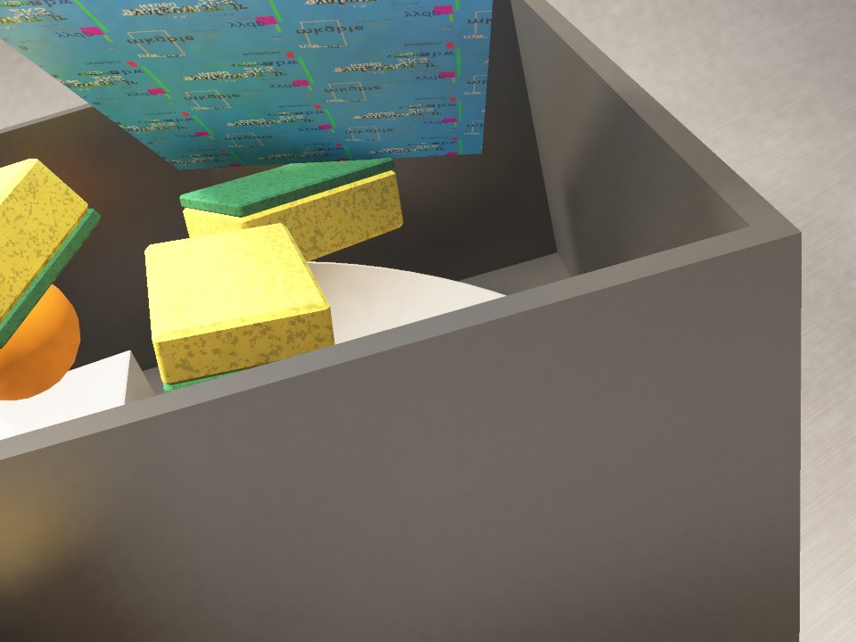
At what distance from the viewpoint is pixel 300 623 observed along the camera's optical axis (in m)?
0.250

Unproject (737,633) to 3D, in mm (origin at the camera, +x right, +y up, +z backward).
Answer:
(104, -105, -282)

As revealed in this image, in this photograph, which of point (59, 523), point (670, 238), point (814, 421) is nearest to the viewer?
point (59, 523)

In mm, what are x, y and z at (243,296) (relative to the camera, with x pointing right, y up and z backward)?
(-62, 8, -283)

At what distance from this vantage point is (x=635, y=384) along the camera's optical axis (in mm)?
217

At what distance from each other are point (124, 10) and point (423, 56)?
99 millimetres

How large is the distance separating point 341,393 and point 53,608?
107 millimetres

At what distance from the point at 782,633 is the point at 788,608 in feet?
0.043

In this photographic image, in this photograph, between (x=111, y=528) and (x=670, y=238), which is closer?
(x=111, y=528)

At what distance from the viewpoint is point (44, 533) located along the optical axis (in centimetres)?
21.8

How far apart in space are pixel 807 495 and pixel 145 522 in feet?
0.853

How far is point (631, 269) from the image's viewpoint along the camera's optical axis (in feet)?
0.664

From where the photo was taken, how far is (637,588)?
26.2 cm

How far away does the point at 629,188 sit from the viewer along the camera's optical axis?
1.019 feet

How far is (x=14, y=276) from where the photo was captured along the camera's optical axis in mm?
323

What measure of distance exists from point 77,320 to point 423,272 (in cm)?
20.4

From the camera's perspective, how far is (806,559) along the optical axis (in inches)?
12.59

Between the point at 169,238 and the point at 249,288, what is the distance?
0.226 meters

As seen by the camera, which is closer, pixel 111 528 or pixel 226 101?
pixel 111 528

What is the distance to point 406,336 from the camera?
203mm

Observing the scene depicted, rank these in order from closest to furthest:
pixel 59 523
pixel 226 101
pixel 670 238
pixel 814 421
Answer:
pixel 59 523 < pixel 670 238 < pixel 226 101 < pixel 814 421

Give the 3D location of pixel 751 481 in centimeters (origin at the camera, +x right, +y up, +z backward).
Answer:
(9.3, -4.6, -24.2)

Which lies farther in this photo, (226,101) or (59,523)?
(226,101)
